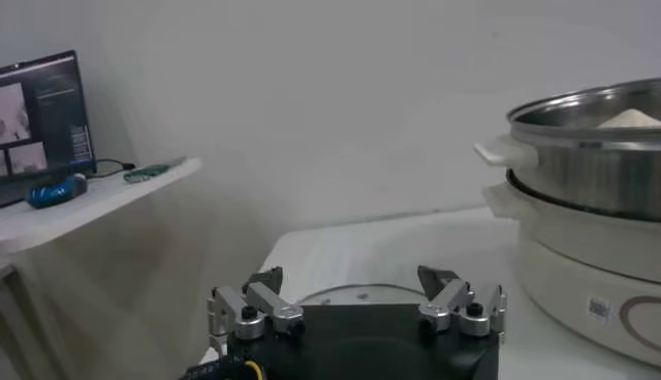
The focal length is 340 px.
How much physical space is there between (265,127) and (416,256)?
407 mm

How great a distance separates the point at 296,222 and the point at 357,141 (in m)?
0.232

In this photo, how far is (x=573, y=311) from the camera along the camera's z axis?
1.098 ft

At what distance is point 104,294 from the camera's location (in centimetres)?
95.5

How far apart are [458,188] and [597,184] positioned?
417 mm

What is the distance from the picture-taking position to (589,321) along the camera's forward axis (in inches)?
12.61

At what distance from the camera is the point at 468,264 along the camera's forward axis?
1.681 feet

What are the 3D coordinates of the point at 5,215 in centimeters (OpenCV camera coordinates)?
(-46.6, 3.1, 47.8)

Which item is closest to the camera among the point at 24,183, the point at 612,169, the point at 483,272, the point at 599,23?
the point at 612,169

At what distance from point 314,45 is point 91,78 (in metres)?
0.527

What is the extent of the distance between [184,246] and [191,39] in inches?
19.10

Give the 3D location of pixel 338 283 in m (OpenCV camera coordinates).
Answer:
(0.007, 0.141, 0.532)

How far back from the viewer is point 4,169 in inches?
30.14

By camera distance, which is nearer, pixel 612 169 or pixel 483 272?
pixel 612 169

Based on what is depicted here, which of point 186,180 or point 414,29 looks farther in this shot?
point 186,180

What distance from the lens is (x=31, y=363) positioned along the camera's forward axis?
3.510 feet

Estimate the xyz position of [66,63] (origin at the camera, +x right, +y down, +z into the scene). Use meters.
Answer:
(-0.565, -0.274, 0.709)

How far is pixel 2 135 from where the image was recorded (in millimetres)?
759

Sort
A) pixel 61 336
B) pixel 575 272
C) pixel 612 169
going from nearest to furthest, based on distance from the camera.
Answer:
1. pixel 612 169
2. pixel 575 272
3. pixel 61 336

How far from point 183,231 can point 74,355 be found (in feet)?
2.117

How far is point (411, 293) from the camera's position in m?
0.466

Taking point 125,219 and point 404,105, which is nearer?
point 404,105

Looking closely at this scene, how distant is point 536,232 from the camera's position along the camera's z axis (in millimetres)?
358
